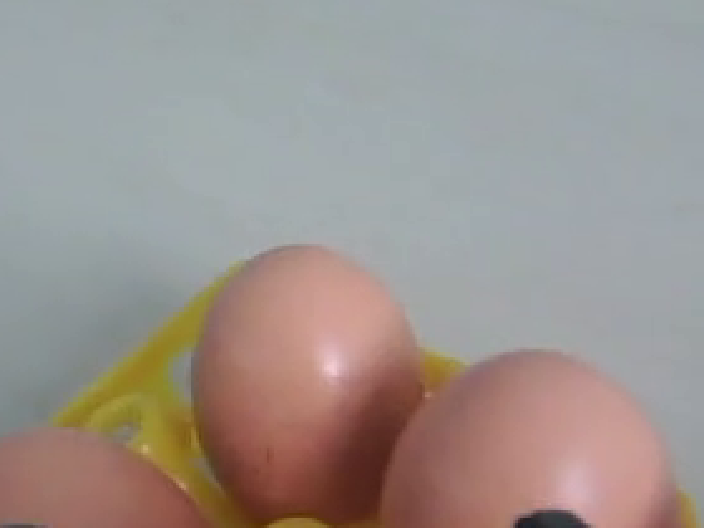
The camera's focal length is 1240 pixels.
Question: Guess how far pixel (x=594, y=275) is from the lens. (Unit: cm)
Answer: Approximately 28.8 cm

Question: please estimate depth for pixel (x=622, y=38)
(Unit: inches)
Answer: Approximately 13.6 in

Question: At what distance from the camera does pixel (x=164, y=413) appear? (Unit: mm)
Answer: Approximately 222 mm

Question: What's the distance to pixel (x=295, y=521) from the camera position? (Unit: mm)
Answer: Approximately 192 mm

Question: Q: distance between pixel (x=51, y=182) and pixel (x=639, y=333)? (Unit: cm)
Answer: Approximately 18.4 cm

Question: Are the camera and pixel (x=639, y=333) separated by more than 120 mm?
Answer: Yes

